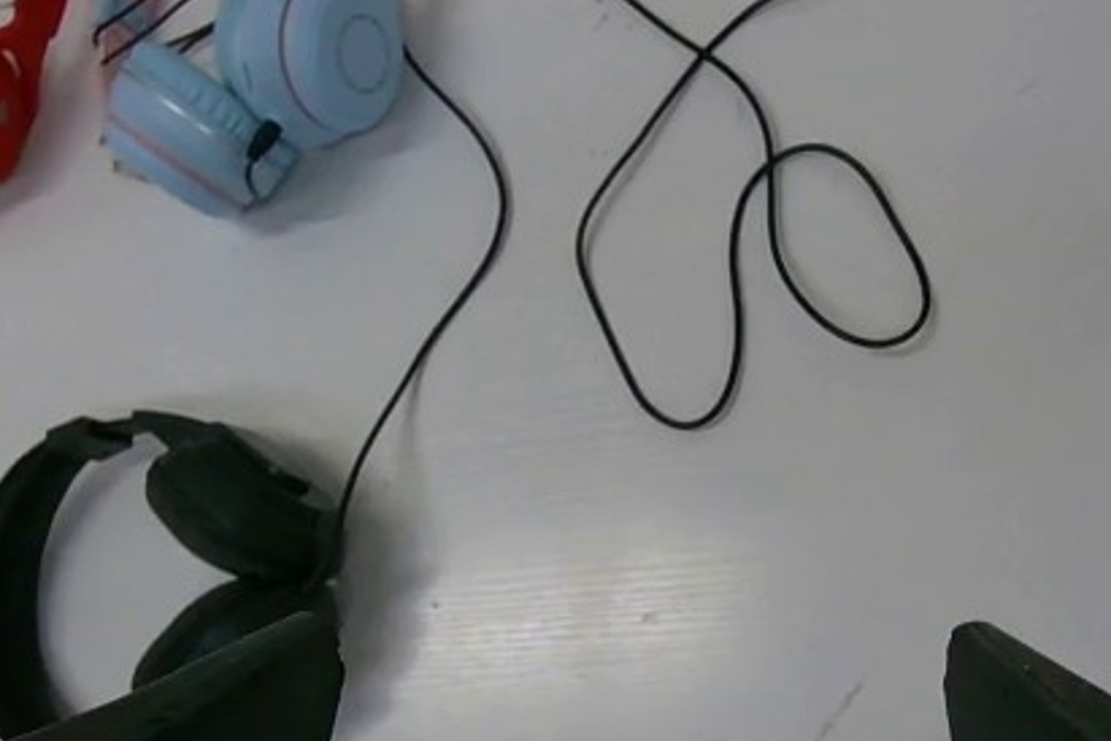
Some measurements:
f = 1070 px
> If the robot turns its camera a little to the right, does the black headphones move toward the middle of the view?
no
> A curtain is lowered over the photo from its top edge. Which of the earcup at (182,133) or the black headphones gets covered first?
the earcup
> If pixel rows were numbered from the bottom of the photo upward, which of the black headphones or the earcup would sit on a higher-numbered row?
the earcup
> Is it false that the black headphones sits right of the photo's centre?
yes
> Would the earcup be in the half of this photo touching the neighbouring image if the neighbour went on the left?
yes
